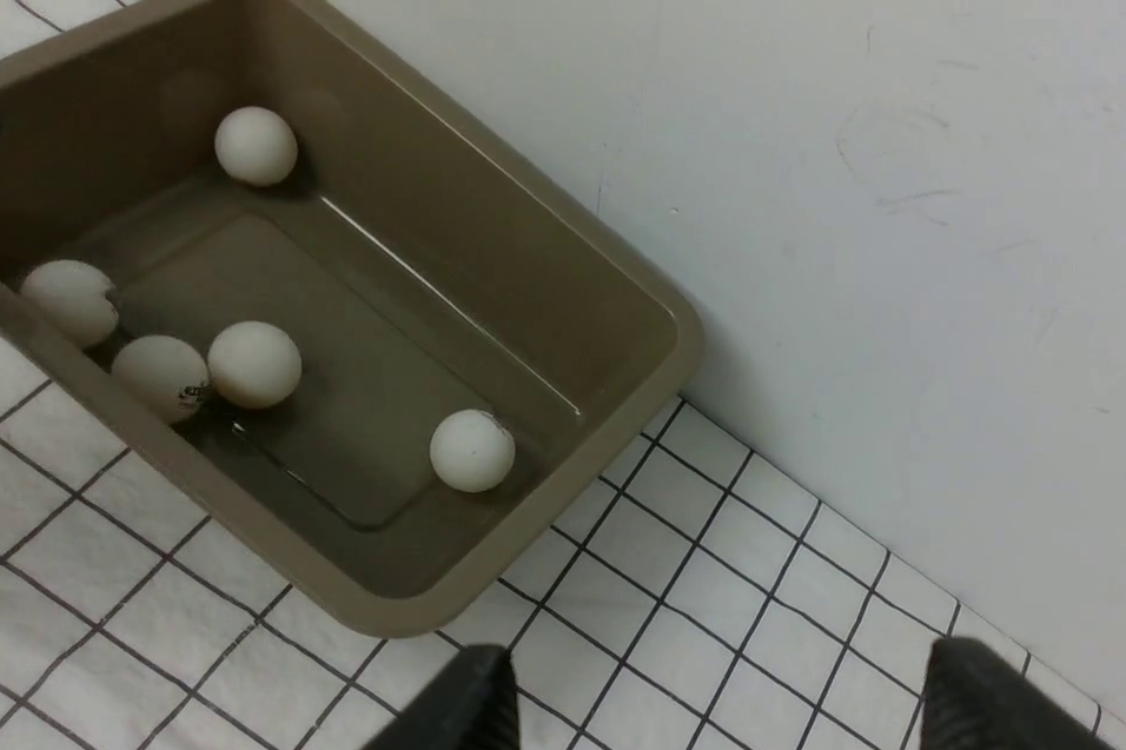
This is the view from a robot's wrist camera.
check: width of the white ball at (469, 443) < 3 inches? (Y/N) Y
